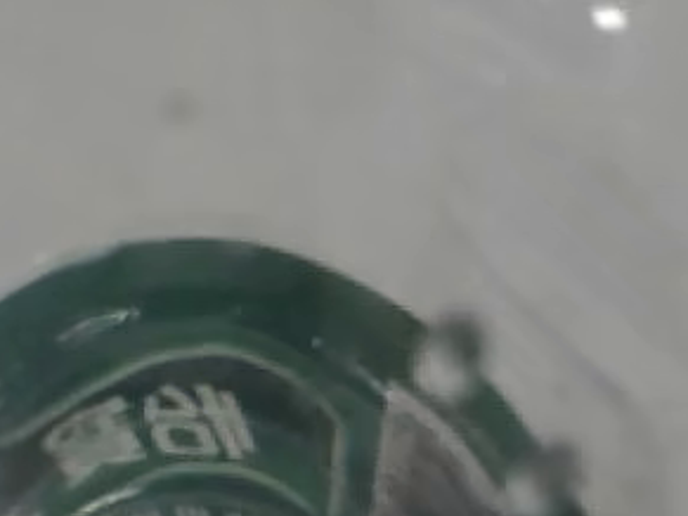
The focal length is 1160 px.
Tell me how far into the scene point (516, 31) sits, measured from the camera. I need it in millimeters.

392 mm

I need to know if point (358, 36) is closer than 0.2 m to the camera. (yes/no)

No

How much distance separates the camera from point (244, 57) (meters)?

0.372 m

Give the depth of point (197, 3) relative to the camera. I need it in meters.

0.368 m

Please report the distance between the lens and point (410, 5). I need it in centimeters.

38.3 cm

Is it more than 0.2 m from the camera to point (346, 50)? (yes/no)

Yes

